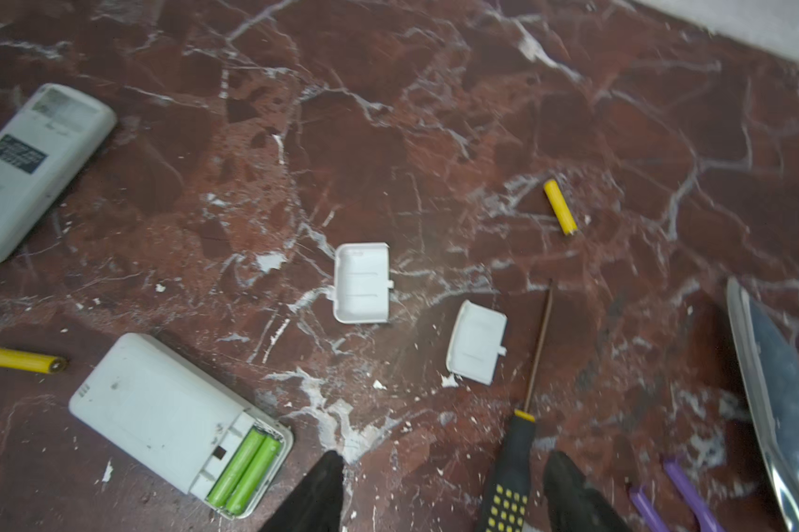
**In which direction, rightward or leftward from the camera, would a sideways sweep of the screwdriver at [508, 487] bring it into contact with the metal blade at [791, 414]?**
Rightward

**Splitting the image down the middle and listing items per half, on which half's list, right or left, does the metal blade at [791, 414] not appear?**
Left

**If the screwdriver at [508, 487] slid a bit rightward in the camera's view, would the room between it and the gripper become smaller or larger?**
Larger

